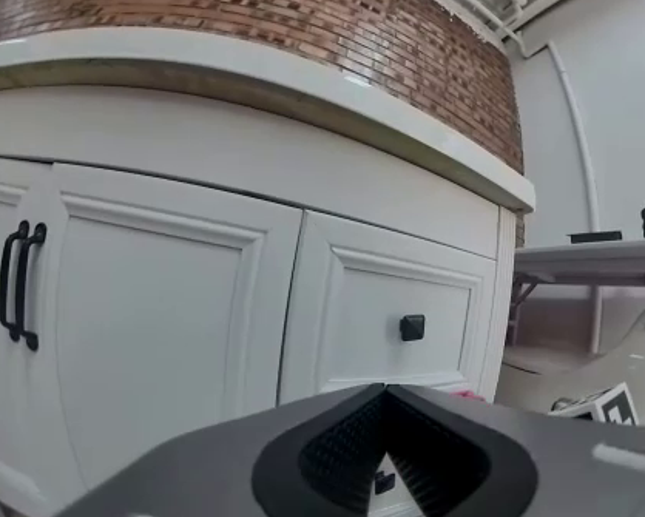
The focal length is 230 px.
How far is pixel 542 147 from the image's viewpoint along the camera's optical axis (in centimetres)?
90.4

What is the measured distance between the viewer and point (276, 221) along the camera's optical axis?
232 millimetres

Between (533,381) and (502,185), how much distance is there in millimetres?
570

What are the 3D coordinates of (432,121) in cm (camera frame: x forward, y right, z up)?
(24.1, 12.7, 17.2)

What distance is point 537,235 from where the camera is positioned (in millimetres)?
895

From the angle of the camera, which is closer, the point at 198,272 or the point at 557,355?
the point at 198,272

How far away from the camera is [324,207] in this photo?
0.801 ft

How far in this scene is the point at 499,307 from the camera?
29.1 cm

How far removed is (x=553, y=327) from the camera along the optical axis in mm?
724

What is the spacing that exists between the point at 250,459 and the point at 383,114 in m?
0.282

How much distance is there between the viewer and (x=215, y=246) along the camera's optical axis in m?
0.219

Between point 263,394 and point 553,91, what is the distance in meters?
1.955

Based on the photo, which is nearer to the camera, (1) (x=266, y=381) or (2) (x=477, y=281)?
(1) (x=266, y=381)

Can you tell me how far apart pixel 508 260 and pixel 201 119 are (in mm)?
458

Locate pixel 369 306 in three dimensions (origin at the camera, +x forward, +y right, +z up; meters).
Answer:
(0.250, 0.051, -0.053)

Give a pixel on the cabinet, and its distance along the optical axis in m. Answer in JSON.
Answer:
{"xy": [175, 293], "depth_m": 0.210}

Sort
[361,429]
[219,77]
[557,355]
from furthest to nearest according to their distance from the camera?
[557,355]
[219,77]
[361,429]

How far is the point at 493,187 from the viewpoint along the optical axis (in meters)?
0.270
